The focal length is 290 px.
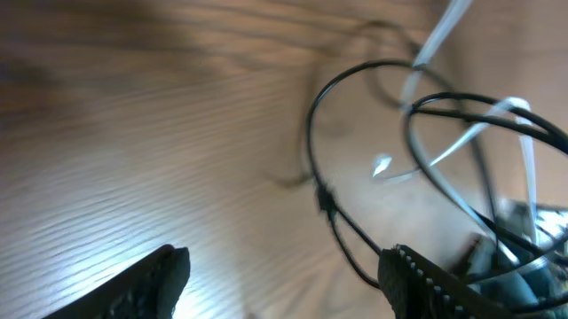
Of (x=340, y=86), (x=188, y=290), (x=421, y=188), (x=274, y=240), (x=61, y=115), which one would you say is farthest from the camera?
(x=421, y=188)

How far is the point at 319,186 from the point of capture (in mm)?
253

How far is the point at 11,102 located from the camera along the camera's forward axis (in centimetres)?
11.9

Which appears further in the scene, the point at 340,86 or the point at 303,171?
the point at 340,86

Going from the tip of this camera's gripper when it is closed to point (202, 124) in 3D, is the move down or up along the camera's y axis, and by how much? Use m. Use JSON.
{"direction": "up", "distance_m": 0.055}

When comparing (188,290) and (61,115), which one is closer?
(61,115)

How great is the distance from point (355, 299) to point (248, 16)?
291 mm

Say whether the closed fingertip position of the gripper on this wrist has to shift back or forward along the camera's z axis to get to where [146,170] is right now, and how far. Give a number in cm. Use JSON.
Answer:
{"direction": "forward", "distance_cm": 6.1}

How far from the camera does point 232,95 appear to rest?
18.7 centimetres

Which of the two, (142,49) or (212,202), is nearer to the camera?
(142,49)

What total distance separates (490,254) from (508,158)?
1.026 feet

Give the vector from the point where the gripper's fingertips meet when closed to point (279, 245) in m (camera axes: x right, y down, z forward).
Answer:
(-0.004, 0.033, 0.132)

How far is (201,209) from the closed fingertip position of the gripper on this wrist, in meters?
0.100

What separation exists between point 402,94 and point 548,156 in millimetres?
699

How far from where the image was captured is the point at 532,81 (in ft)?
2.383

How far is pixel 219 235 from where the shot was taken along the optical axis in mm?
191

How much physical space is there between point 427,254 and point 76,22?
0.478m

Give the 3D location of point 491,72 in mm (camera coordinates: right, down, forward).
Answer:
(406, -174, 565)

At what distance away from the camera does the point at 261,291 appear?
219 millimetres

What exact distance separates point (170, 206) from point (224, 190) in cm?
3.6

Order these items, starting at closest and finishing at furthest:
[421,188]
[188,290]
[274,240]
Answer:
[188,290]
[274,240]
[421,188]

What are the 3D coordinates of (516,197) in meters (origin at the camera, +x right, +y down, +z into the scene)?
(0.676, 0.109, 0.838)

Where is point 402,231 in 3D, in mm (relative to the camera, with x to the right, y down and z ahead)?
(149, 92, 368)

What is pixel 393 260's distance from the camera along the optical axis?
0.094 meters

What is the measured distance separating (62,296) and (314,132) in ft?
0.623

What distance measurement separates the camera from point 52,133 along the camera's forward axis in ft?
0.421

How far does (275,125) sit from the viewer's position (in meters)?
0.213
